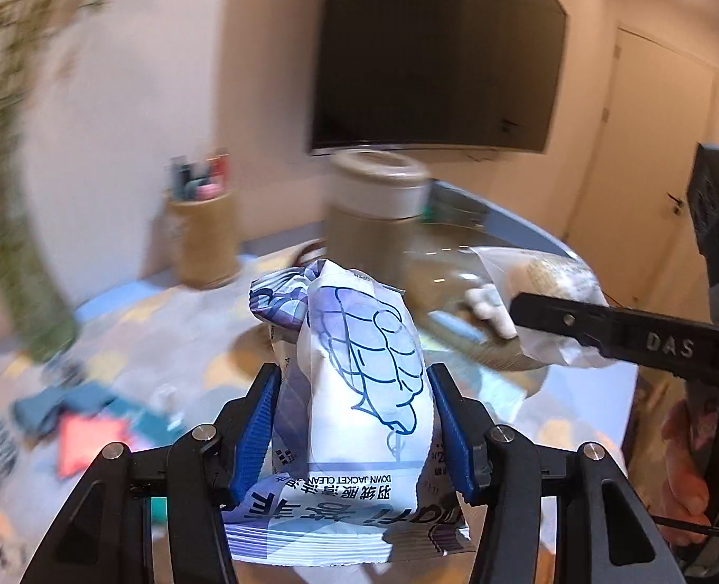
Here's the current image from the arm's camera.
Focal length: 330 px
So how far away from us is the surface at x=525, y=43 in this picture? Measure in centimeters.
52.5 centimeters

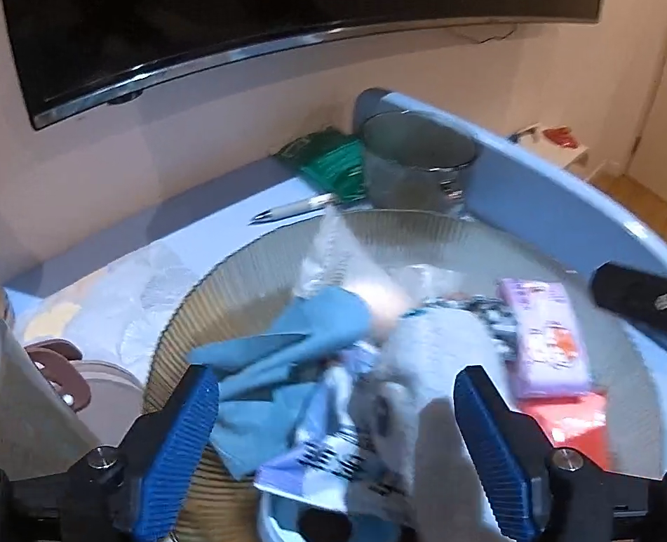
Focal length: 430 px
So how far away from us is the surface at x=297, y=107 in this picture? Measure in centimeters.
45.2 centimeters

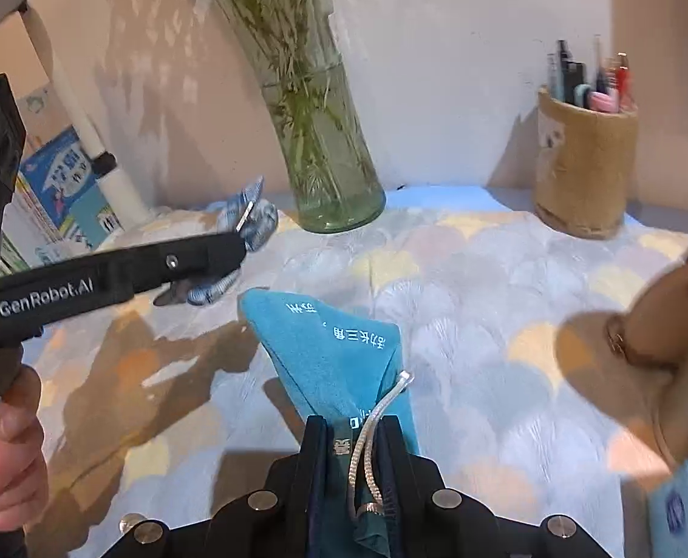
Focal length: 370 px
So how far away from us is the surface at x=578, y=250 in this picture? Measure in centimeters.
26.0 centimeters

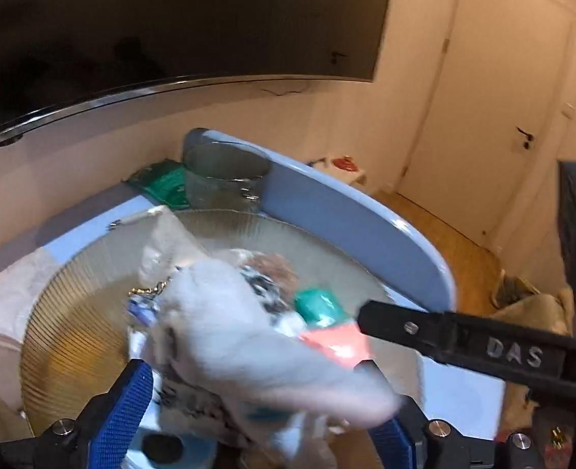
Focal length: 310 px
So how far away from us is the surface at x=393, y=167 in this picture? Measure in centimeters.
205.6 centimeters

